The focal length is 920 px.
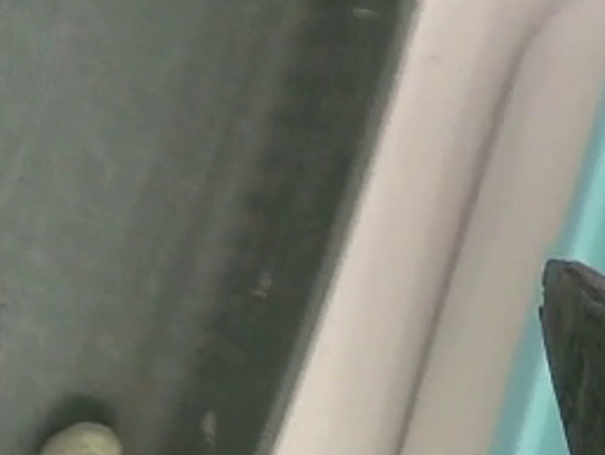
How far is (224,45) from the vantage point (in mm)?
379

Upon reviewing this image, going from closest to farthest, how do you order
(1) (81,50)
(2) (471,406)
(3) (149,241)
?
(1) (81,50), (3) (149,241), (2) (471,406)

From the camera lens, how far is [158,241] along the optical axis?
1.230 feet

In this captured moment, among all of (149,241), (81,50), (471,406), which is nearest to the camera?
(81,50)

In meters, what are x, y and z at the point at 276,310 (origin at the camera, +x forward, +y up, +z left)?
(0.361, -0.032, 0.010)

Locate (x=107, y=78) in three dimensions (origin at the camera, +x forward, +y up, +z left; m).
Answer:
(0.350, 0.058, 0.076)

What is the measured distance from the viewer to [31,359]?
1.148 ft

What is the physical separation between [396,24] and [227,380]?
15.5 cm

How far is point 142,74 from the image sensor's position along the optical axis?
1.177 feet

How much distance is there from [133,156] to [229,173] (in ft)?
0.146

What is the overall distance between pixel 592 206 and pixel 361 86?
11.4cm

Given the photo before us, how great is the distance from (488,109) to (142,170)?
0.656 feet

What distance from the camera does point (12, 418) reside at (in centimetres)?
34.9

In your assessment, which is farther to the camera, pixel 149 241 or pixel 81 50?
pixel 149 241

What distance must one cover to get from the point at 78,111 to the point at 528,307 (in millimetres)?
205

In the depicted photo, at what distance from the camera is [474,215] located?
46.7 cm

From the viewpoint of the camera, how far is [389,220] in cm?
44.9

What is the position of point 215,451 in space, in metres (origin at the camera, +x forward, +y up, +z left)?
(0.360, -0.086, 0.034)

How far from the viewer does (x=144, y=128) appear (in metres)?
0.363

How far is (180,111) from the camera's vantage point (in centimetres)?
37.1

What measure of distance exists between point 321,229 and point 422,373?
0.500 ft
